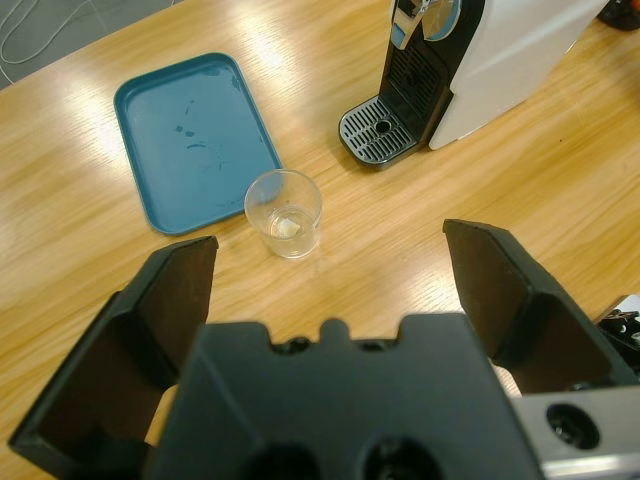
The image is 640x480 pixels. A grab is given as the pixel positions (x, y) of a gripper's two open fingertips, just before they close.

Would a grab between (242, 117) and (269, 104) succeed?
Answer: Yes

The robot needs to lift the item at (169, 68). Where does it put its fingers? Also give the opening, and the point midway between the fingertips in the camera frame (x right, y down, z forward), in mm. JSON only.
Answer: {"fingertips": [[249, 122], [268, 115]], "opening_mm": 27, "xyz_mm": [-89, -184, 391]}

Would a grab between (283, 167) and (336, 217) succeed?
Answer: Yes

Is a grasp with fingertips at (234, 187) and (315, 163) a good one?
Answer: No

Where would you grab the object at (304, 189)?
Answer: [[244, 224], [328, 202]]

